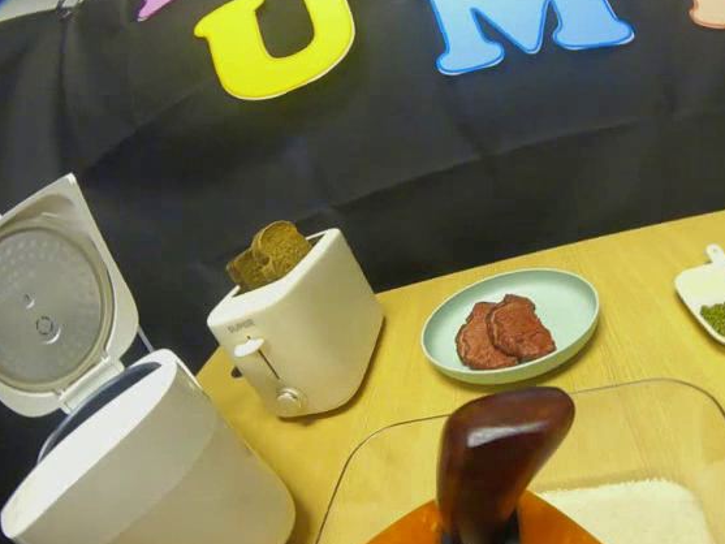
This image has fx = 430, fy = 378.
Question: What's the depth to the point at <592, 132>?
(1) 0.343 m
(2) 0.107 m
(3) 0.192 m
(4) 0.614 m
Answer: 4

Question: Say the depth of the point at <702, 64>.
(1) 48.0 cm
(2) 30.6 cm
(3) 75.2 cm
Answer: 1

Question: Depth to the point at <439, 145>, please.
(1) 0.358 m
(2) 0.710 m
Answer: 2

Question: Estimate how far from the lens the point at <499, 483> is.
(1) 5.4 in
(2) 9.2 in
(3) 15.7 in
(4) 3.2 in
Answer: 4

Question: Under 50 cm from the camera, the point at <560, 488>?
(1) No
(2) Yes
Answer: 2

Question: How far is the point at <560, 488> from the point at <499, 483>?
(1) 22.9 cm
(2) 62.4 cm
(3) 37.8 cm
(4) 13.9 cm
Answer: 1

